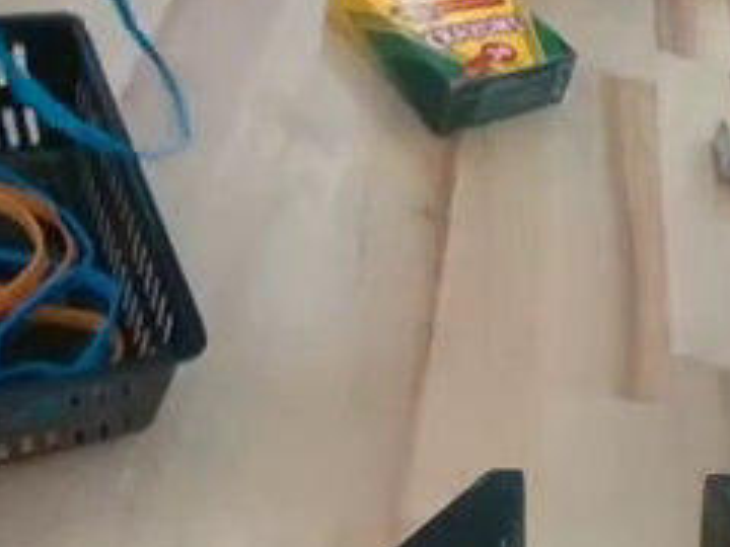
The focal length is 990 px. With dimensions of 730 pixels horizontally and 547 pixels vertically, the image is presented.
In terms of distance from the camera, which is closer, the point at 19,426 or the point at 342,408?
the point at 19,426

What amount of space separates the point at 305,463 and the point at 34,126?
0.540ft

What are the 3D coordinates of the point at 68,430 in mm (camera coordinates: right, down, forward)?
(-84, 46, 304)

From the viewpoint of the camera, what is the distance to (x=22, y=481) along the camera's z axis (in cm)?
30.7

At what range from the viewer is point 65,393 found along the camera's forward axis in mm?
283

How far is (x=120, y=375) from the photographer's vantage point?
285mm

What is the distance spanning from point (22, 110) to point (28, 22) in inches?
1.38

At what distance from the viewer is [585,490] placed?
325 millimetres

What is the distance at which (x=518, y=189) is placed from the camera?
421 millimetres

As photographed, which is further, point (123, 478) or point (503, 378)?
point (503, 378)

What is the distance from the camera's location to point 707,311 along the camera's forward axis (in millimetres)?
388

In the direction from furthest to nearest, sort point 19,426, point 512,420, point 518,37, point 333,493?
point 518,37
point 512,420
point 333,493
point 19,426

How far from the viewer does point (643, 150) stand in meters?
0.45

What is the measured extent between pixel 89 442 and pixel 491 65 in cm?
22.8

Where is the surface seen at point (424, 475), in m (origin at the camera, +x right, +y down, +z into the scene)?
(0.020, 0.067, 0.323)

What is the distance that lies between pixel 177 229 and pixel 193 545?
0.13 m

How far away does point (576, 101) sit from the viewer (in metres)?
0.47

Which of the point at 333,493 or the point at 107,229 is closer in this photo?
the point at 333,493

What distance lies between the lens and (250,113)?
430mm

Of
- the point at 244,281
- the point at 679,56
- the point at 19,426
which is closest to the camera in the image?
the point at 19,426

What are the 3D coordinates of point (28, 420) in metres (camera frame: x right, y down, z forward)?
(-0.090, 0.041, 0.289)

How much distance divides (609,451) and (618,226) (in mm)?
115

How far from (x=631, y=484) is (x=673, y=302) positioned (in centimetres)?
9.3
